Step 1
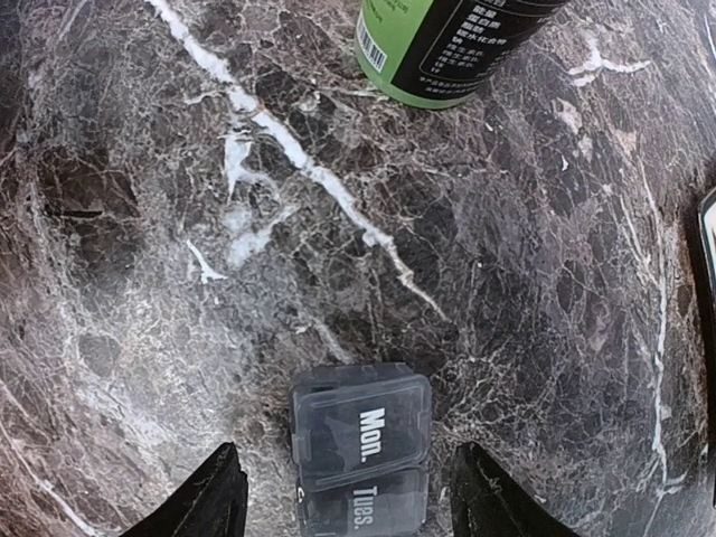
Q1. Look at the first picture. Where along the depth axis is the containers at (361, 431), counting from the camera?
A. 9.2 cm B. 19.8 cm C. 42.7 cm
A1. A.

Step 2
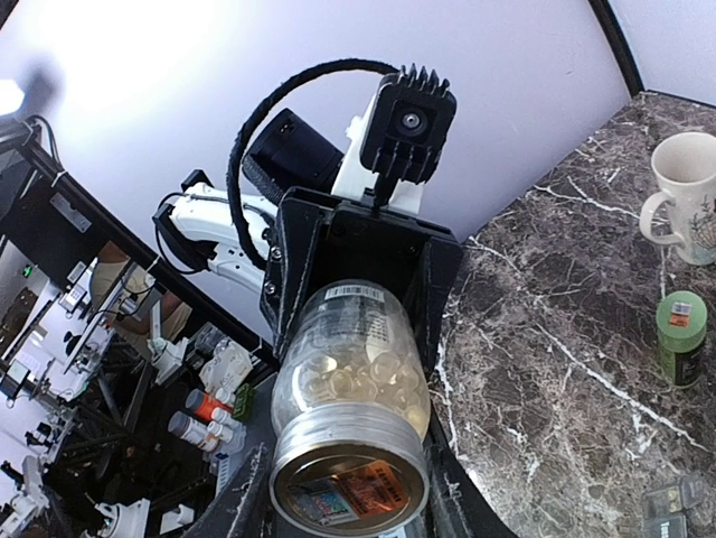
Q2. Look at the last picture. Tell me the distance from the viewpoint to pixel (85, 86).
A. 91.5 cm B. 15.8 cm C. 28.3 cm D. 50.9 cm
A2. D.

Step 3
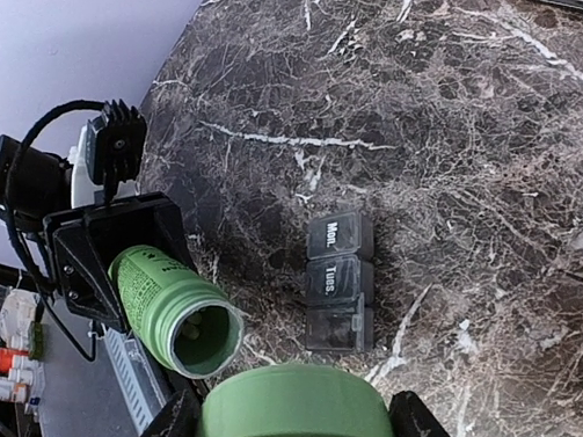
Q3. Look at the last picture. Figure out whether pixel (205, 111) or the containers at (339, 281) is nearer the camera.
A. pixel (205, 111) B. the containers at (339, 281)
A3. B.

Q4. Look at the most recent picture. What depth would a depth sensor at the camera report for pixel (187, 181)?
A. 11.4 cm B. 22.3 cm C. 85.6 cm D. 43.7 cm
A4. D.

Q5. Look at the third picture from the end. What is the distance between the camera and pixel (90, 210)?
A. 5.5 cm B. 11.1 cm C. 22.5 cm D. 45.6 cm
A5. B.

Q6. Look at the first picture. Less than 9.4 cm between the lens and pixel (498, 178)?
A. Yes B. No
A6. B.

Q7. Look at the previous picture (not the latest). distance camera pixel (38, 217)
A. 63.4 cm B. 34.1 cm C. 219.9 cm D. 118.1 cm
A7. A.

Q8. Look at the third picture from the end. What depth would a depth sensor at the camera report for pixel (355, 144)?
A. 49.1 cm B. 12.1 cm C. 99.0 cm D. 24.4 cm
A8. B.

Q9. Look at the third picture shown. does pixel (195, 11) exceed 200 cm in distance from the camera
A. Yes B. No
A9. B.

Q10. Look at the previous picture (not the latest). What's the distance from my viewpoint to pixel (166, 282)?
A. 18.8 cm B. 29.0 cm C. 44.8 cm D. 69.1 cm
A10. D.

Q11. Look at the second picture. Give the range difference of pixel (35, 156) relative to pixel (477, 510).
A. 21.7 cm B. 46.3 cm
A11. B.

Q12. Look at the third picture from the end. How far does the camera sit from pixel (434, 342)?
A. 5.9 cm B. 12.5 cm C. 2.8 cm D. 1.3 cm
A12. B.

